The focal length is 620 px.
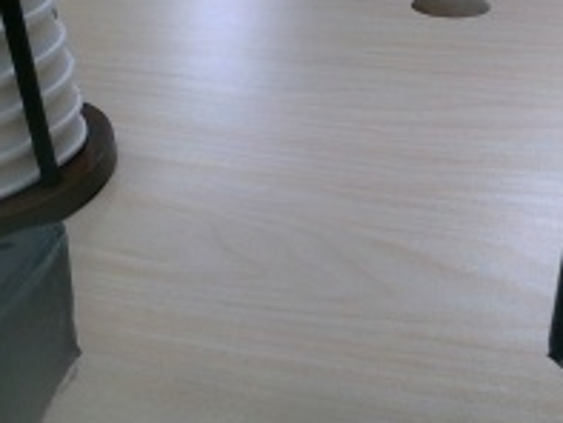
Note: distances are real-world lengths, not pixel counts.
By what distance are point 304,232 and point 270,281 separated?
27 mm

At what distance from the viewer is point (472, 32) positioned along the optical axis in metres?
0.37

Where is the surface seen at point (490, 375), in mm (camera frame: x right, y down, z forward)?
(54, 43, 163)

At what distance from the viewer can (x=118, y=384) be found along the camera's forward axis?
0.535 ft

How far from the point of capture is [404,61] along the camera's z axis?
0.34 m

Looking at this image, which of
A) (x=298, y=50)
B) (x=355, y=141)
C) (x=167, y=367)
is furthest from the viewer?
(x=298, y=50)

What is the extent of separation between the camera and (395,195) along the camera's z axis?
232 millimetres

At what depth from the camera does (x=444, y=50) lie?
0.35 metres

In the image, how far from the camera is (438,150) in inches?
10.18

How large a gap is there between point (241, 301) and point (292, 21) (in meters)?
0.25

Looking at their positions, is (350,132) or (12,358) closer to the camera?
(12,358)

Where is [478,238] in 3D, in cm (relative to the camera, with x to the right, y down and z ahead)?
(6.6, 0.9, 21.0)

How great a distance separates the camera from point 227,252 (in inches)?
8.17

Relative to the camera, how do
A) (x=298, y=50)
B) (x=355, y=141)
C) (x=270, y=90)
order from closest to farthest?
(x=355, y=141) < (x=270, y=90) < (x=298, y=50)

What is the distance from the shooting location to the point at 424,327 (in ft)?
0.58

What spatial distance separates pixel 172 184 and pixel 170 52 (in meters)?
0.14

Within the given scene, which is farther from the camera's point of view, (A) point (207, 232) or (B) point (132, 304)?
(A) point (207, 232)

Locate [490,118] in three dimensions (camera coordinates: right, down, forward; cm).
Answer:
(9.2, -4.1, 27.9)

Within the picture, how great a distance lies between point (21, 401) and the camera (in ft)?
0.27

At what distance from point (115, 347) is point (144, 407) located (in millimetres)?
23

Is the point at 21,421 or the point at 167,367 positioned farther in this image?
the point at 167,367

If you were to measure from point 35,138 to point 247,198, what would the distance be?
7.8 cm

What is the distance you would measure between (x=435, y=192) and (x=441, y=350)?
7.8 centimetres
